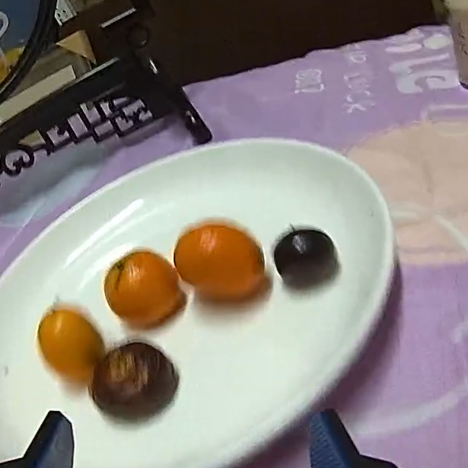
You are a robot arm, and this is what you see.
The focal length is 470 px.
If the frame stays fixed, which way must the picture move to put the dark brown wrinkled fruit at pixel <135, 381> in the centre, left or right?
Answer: Right
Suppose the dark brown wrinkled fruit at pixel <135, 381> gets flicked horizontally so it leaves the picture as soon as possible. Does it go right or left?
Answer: Left
